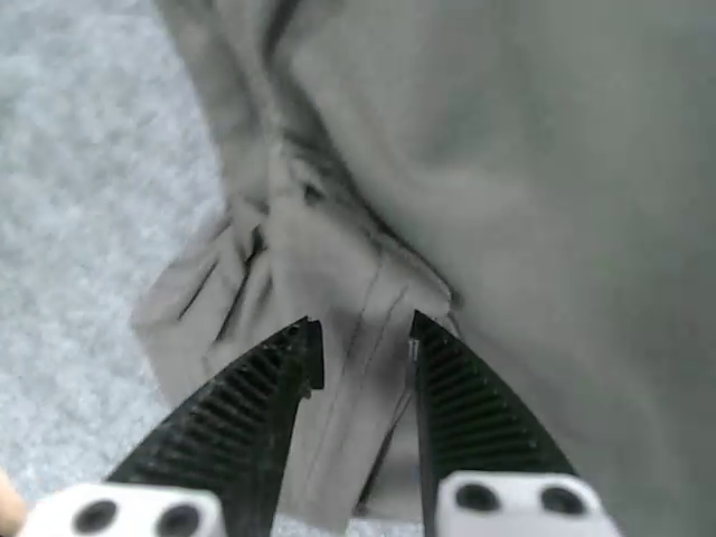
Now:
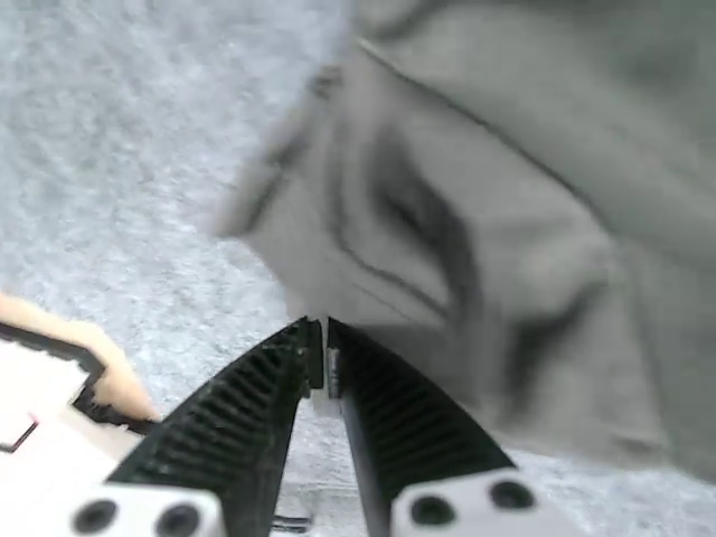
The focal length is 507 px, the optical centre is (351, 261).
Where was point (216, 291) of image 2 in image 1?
[100, 401]
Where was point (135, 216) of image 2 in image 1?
[17, 337]
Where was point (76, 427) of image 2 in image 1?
out of view
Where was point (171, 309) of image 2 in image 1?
[56, 423]
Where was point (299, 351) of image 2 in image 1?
on the gripper
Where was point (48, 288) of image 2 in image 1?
out of view
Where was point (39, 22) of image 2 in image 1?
out of view
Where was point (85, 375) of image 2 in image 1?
out of view
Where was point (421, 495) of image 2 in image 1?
on the gripper
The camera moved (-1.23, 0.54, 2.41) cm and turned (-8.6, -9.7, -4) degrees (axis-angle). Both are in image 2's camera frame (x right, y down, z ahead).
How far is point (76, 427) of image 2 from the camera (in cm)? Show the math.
Match in image 1: out of view, so can't triangulate
Depth by eye ≈ 21.2 cm
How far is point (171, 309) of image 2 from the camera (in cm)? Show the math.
Match in image 1: (56, 423)
Lens distortion: small
With the camera's turn undone = (56, 423) rotated by (8.6, 9.7, 4) degrees = (162, 318)
Parallax in x = 162 - 171 = -9 px, too small to triangulate
Depth by eye ≈ 17.7 cm
